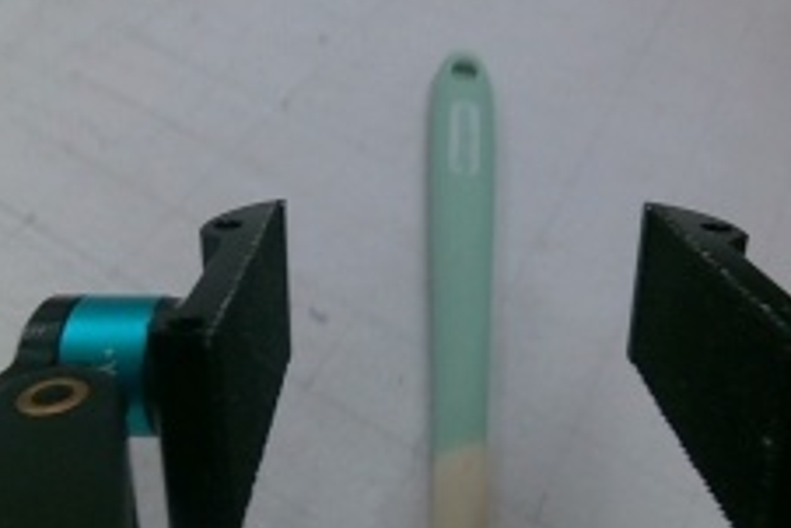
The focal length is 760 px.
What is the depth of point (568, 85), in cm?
20.4
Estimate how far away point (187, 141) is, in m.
0.179
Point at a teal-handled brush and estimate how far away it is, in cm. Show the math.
Location: (460, 312)
Opposite edges: (428, 347), (491, 347)
Size in the image = 491 - 428 = 63 px
Actual size ≈ 1.3 cm
Distance = focal length · actual size / size in the image = 760 · 1.3 / 63 = 15.7 cm
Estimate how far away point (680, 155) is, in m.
0.193
